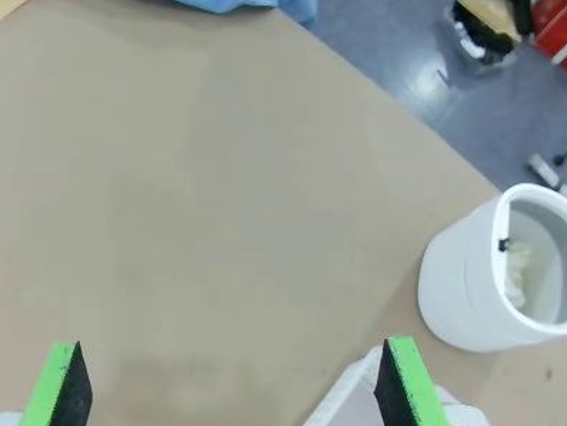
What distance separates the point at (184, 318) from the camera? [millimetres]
roughly 467 millimetres

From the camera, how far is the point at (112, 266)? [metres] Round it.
roughly 0.47 metres

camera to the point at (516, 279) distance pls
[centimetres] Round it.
roughly 50 centimetres

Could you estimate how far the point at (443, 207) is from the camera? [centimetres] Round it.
roughly 57 centimetres

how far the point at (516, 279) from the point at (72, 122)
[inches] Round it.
roughly 19 inches

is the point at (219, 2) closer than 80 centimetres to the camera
yes

